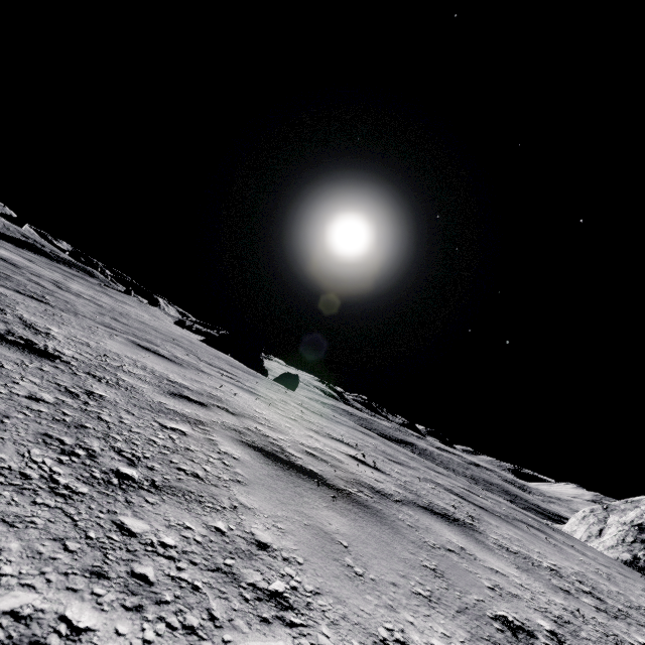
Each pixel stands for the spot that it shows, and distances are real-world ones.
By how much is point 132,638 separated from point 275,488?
1.24m

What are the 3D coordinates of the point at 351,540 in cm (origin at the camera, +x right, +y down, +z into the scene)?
(15, 113, 166)

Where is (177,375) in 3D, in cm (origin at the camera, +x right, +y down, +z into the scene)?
(-192, 70, 429)

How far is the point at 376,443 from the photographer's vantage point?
7.61 metres

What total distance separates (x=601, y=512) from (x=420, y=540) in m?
17.7

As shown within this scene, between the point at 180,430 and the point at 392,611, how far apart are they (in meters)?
1.58

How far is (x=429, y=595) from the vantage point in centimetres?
147

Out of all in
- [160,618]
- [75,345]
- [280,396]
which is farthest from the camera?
[280,396]

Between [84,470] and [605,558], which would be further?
[605,558]

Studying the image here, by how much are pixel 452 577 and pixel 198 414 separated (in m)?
2.13

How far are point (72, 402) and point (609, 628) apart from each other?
3.71 m

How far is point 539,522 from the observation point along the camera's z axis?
302 inches

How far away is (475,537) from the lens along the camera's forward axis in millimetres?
2943

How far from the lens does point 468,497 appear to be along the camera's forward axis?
567 centimetres

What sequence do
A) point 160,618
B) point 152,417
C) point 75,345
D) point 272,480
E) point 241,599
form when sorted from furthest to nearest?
1. point 75,345
2. point 152,417
3. point 272,480
4. point 241,599
5. point 160,618

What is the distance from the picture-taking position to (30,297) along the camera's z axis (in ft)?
18.0

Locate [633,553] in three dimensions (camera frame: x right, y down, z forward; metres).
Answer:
(9.66, 7.18, 10.02)

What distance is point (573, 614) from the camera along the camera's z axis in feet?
6.90

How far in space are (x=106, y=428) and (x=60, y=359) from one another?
1.37m

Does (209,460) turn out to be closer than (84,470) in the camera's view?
No

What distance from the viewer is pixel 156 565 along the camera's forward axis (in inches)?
36.7

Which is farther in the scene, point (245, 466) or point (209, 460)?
point (245, 466)

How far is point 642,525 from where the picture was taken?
10.6 metres
